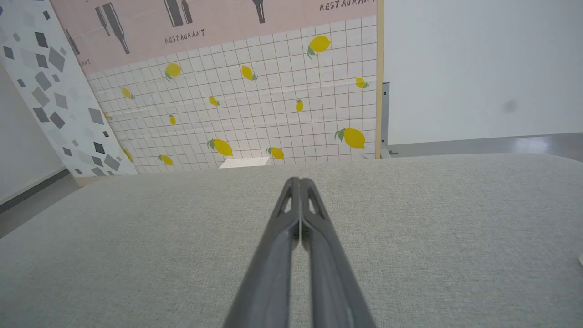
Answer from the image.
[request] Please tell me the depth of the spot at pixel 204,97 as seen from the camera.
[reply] about 93.1 cm
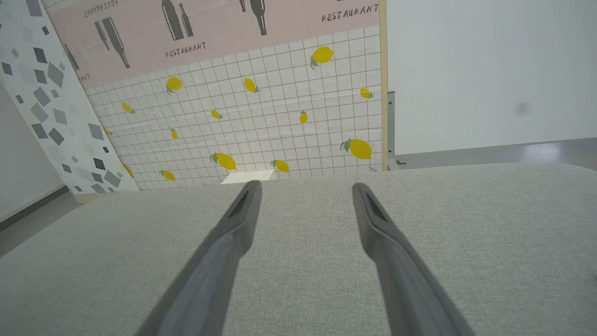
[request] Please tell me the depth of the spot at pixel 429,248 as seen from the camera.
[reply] about 24.0 cm
